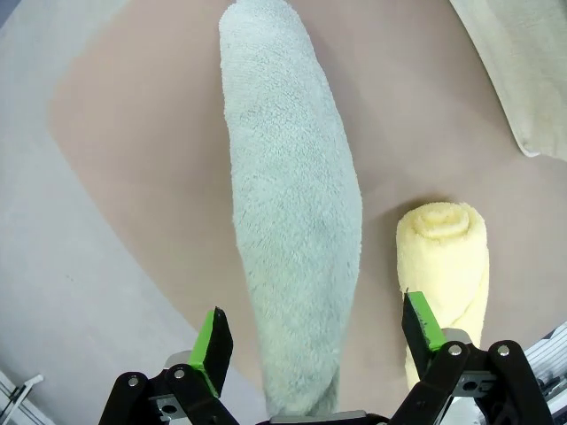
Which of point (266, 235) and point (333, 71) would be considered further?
point (333, 71)

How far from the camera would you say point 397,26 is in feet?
0.708

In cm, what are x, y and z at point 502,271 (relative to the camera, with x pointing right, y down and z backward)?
(24.2, 6.0, -29.2)

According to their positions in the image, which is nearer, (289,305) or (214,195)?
(289,305)

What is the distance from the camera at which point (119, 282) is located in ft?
4.573

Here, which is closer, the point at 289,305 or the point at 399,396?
the point at 289,305

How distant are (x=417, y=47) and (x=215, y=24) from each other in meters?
0.165

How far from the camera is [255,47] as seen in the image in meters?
0.177

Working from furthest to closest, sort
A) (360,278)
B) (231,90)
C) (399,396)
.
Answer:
(399,396), (360,278), (231,90)

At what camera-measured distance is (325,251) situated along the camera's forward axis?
127mm

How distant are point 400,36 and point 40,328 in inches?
95.66

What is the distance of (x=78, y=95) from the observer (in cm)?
24.8

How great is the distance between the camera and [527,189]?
0.257m

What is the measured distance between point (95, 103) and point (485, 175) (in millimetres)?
370

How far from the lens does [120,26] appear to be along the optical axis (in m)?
0.223

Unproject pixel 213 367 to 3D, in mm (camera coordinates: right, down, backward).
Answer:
(-25, 55, -106)

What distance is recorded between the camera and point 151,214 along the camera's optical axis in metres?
0.290

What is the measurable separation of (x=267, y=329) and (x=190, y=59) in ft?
0.725

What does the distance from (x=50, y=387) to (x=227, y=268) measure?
9.670 ft

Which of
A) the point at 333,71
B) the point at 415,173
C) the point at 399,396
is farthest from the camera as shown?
the point at 399,396

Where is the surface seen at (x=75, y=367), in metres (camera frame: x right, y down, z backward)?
(-1.467, 1.064, -1.762)

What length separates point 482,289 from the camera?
225 millimetres

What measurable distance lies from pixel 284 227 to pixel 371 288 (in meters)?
0.208
